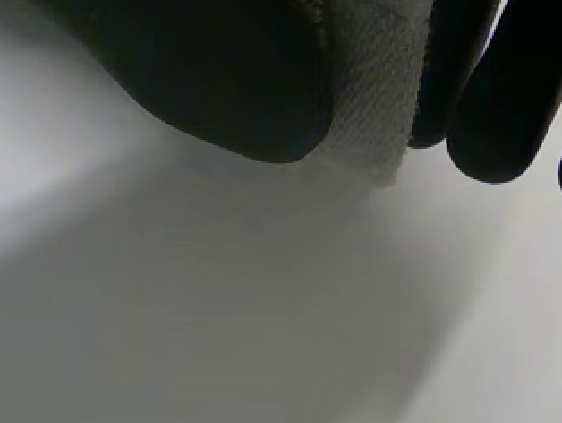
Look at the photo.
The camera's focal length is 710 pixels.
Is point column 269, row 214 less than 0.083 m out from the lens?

no

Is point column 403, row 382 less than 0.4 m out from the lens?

yes

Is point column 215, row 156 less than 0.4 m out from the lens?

yes

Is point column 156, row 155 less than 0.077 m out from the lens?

no

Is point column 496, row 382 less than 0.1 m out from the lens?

no

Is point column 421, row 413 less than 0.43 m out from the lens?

yes

